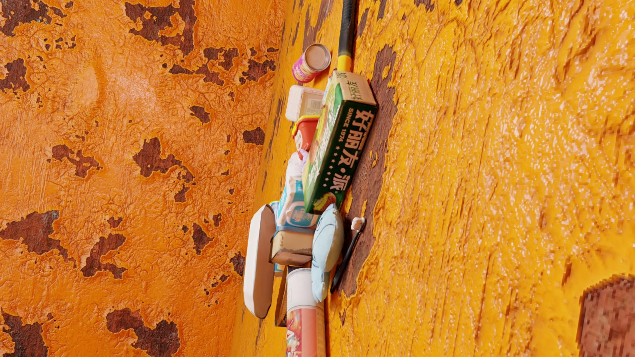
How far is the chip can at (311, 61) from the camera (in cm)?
123.0
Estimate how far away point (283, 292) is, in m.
1.008
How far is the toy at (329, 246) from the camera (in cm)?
76.9
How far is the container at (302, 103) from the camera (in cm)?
108.6
